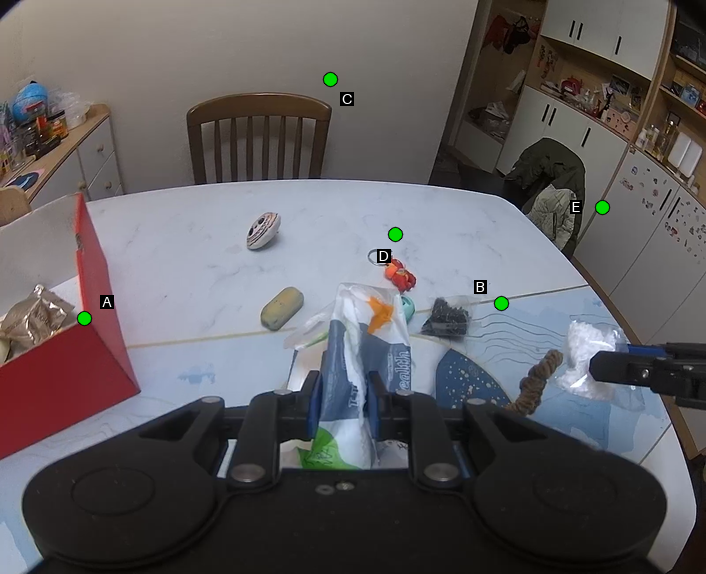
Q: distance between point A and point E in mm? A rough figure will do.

Around 2352 millimetres.

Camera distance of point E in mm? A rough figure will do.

Around 1557 millimetres.

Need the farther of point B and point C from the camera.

Point C.

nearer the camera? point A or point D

Point A.

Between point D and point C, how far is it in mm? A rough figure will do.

Around 854 millimetres.

